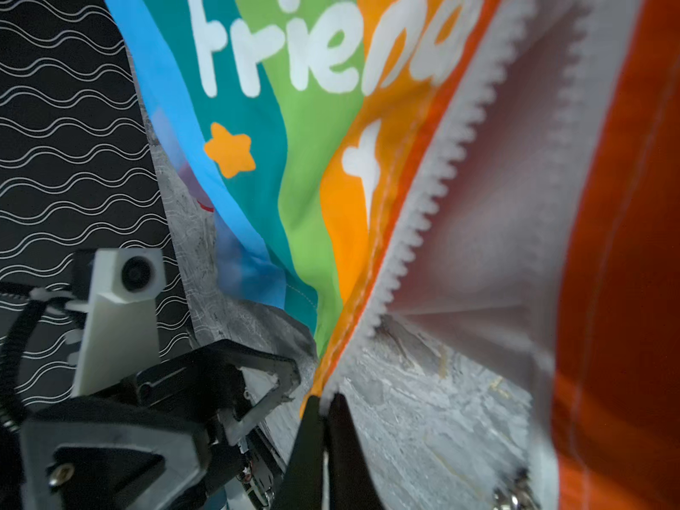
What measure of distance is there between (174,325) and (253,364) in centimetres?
51.2

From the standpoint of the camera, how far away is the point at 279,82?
10.2 centimetres

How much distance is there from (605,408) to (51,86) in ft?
2.272

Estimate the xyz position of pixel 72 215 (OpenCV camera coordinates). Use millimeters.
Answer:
(-458, -64, 460)

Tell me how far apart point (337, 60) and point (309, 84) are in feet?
0.044

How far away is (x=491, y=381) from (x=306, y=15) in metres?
0.128

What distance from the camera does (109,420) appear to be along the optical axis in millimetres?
108

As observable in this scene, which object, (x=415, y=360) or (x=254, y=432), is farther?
(x=254, y=432)

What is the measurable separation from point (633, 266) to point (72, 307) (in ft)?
0.792

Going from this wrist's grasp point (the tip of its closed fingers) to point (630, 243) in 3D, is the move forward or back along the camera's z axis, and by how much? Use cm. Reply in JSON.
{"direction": "back", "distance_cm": 3.2}

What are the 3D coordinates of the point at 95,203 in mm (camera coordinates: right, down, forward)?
(-433, -86, 478)

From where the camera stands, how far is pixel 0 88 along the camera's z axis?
1.270 ft

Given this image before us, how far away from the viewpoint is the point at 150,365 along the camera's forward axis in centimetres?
17.4

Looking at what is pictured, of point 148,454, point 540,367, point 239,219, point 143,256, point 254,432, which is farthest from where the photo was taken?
point 254,432

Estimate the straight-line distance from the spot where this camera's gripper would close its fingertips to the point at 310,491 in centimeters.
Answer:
3.6

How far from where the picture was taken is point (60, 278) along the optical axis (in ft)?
1.512

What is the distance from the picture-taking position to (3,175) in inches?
15.76

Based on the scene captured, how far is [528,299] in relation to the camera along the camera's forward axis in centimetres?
8.5

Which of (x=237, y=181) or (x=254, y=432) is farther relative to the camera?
(x=254, y=432)

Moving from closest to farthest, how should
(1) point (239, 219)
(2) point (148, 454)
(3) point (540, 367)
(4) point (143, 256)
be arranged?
1. (3) point (540, 367)
2. (2) point (148, 454)
3. (1) point (239, 219)
4. (4) point (143, 256)

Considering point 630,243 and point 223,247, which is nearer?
point 630,243

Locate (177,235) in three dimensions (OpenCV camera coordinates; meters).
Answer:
(-0.275, -0.032, 0.463)

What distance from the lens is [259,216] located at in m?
0.142

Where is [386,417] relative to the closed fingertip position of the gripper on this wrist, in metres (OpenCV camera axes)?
(0.030, 0.033, 0.059)

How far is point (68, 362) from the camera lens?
482mm

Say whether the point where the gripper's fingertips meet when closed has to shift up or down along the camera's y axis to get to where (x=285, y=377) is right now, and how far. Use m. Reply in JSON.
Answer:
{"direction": "down", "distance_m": 0.024}

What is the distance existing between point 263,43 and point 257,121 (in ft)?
0.089
